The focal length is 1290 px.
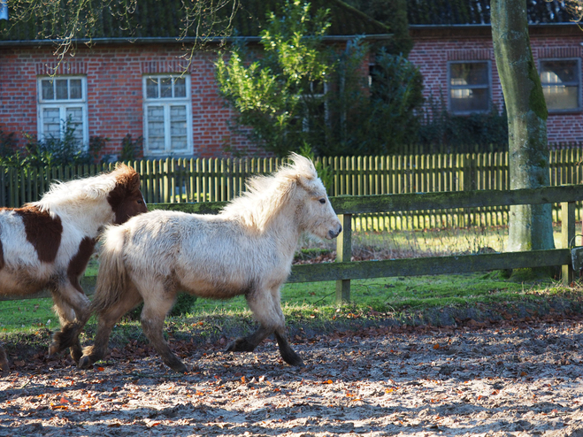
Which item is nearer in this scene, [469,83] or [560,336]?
[560,336]

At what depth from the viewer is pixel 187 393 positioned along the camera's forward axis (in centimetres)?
959

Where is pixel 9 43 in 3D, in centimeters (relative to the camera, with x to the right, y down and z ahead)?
(-716, -443, 3262)

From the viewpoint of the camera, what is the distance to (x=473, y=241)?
21.0 m

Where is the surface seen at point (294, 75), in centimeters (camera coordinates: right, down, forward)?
(6, -339, 3053)

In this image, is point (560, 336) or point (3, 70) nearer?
point (560, 336)

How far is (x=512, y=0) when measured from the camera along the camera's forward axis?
56.9 ft

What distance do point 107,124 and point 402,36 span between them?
31.1 ft

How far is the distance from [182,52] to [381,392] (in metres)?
25.7

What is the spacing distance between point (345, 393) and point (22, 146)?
25482mm

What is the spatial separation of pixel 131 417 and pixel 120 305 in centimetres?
263

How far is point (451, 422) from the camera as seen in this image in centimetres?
805

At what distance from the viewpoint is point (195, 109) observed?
114ft

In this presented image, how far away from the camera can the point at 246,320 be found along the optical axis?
44.7 feet

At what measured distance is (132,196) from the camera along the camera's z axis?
1220 centimetres

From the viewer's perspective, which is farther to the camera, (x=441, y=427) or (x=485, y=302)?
(x=485, y=302)

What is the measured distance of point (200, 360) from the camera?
11.6m

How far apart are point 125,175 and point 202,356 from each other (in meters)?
1.85

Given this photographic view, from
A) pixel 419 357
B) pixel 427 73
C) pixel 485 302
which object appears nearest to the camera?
pixel 419 357

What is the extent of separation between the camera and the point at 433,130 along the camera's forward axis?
38.7 metres

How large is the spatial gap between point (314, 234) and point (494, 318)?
3354 millimetres

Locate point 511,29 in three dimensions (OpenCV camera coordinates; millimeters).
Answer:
(2986, -2561, 17437)

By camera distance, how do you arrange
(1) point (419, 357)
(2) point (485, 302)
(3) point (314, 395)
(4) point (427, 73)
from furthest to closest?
1. (4) point (427, 73)
2. (2) point (485, 302)
3. (1) point (419, 357)
4. (3) point (314, 395)
